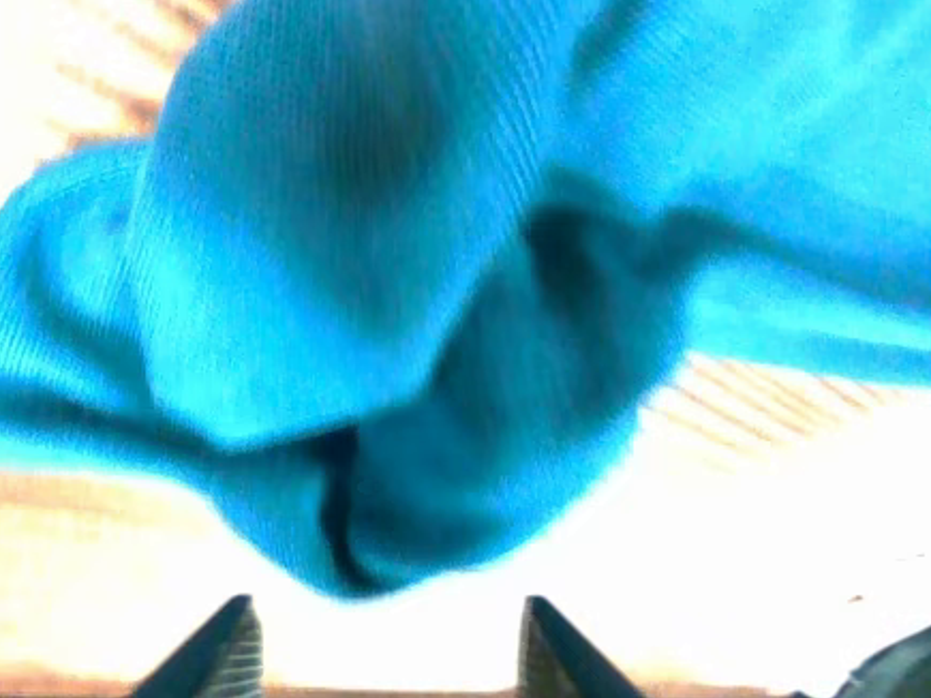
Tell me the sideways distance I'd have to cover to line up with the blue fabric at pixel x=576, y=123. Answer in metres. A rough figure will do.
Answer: right 0.04 metres
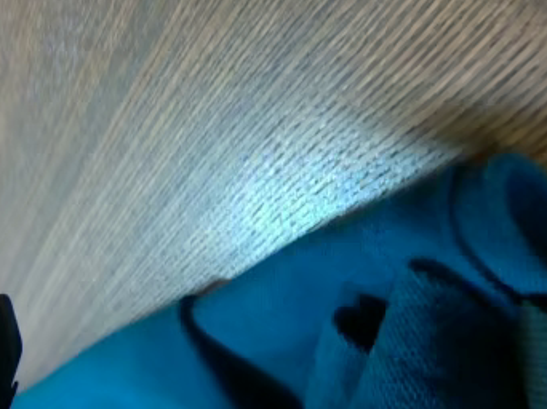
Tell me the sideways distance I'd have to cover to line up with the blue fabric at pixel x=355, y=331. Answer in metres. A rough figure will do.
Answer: right 0.02 metres
